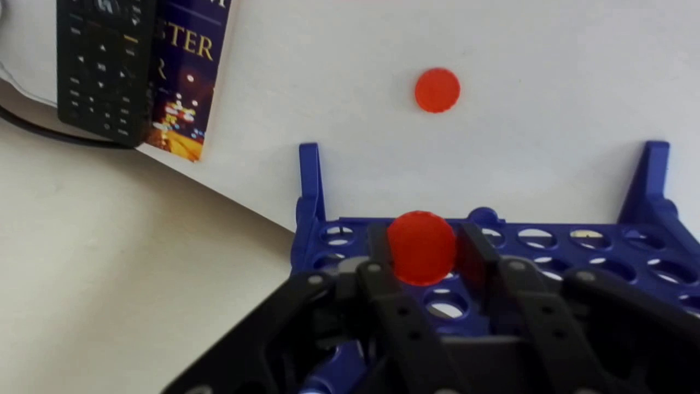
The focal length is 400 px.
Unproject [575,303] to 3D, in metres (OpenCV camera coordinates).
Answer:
(0.065, 0.030, 0.116)

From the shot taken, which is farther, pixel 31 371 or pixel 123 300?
pixel 123 300

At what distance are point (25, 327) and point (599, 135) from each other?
16.16 inches

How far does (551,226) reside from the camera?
0.934 feet

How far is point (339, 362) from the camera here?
0.198 meters

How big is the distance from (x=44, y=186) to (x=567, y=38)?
0.405 m

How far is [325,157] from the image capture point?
0.322 meters

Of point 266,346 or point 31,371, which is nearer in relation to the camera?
point 266,346

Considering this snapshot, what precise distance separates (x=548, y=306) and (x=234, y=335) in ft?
0.251

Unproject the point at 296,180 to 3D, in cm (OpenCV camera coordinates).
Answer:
(-4.7, -1.6, 33.5)

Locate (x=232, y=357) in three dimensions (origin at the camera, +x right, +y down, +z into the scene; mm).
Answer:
(-26, 35, 88)

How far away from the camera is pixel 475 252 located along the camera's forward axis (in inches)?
5.65

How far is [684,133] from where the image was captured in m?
0.292

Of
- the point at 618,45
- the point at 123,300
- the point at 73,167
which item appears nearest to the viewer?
the point at 618,45

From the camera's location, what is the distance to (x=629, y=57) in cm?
26.9

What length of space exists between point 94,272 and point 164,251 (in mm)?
55

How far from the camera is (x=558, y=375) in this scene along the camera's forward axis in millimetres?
75

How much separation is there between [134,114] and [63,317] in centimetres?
14.2

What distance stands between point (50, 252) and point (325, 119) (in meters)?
0.222

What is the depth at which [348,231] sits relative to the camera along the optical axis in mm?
297

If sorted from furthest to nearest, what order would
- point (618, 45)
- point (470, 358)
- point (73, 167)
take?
point (73, 167) → point (618, 45) → point (470, 358)

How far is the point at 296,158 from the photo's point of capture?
0.324 m

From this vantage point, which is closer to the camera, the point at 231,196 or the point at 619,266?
the point at 619,266
